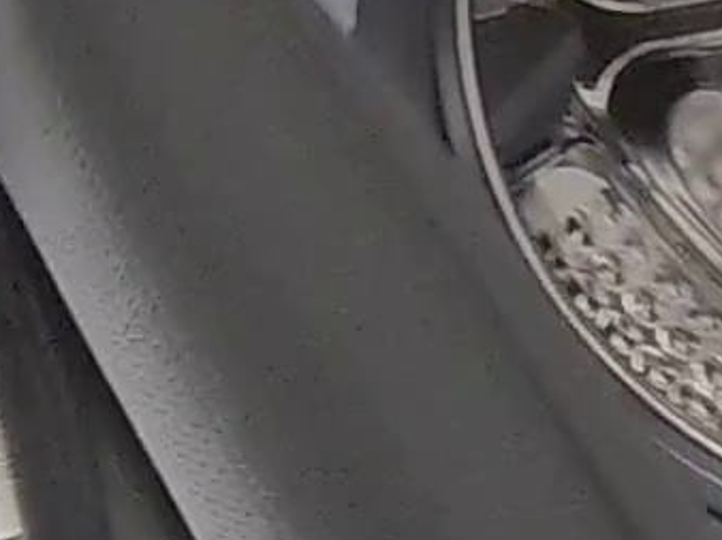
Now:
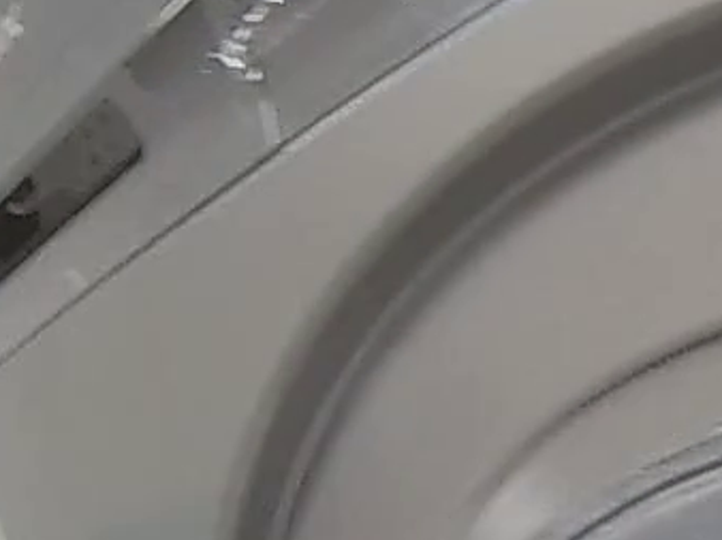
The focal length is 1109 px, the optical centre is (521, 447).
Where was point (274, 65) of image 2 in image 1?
out of view
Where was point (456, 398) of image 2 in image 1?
out of view
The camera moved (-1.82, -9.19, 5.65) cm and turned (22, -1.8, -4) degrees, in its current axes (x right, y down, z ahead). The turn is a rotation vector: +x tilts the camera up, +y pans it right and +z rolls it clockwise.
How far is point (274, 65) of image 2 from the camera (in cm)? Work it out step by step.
Same point in image 1: out of view, so can't triangulate
Depth by eye ≈ 23.4 cm
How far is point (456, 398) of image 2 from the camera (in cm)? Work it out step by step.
Same point in image 1: out of view, so can't triangulate
Depth by eye ≈ 24.1 cm
